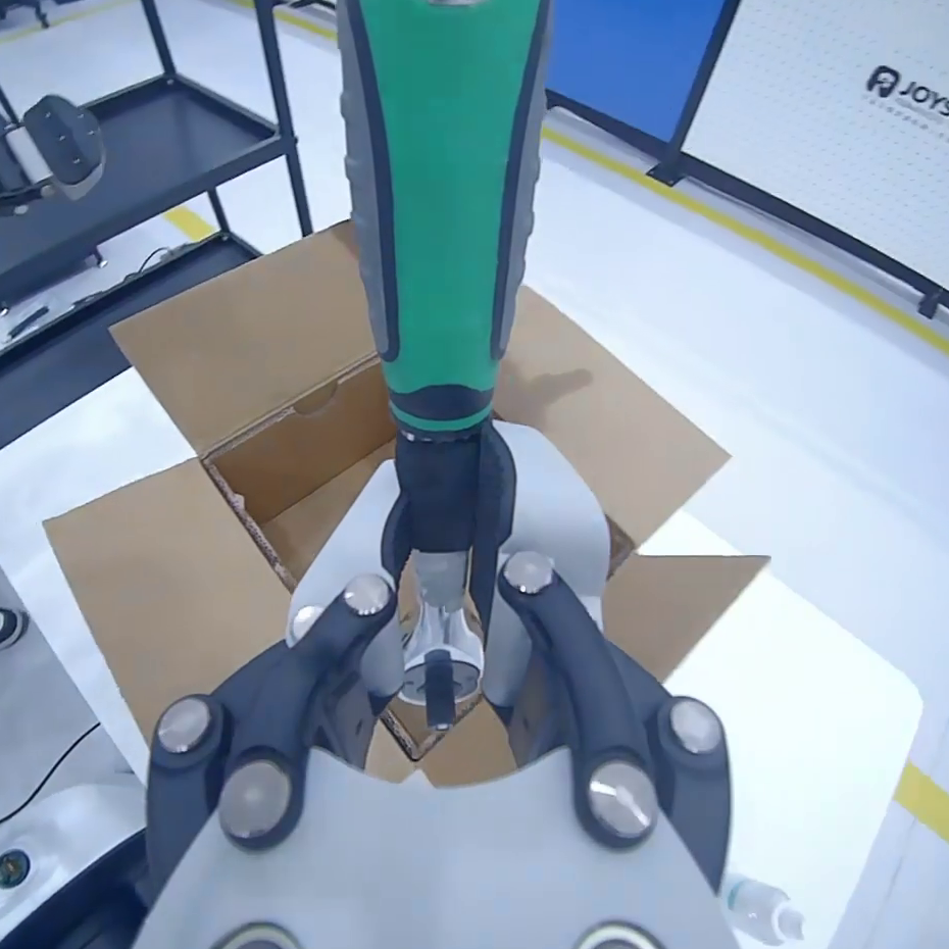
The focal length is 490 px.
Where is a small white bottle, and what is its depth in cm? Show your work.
Location: (763, 907)
Edge pixels: (752, 937), (772, 886)
Size in pixels = sqrt((772 - 752)^2 + (937 - 886)^2) = 55 px
Physical size ≈ 3.8 cm
Depth = focal length * physical size / size in pixels = 490 * 3.8 / 55 = 33.9 cm
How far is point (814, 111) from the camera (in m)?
1.692
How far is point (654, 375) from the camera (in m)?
1.532
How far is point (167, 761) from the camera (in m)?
0.063
